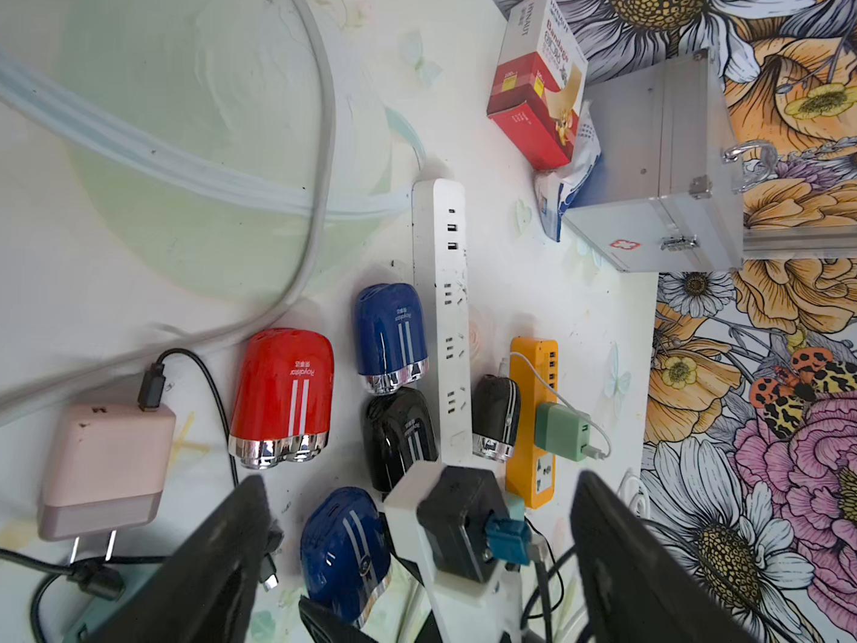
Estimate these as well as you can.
The remaining forward travel before the fingers are even with the red shaver at pixel [280, 394] is 4.1 in.
The orange strip at pixel [532, 421] has a depth from the camera of 16.2 in.
The off-center distance of the white power strip at pixel [444, 294] from the gripper centerline is 0.6 in right.
From the hand's current position, the orange strip at pixel [532, 421] is to the right.
The lateral move that lines the hand up with the red shaver at pixel [280, 394] is 3.0 in left.
